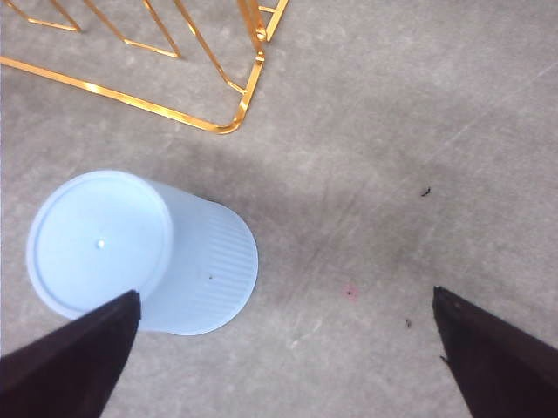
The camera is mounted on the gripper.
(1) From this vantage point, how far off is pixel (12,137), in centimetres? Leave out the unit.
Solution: 28.1
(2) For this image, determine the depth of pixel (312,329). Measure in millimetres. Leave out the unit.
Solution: 235
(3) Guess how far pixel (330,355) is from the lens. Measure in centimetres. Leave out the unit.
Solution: 23.1
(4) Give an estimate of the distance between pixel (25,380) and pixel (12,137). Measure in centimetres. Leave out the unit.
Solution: 26.6
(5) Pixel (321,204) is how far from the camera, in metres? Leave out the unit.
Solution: 0.250
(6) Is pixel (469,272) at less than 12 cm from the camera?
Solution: no
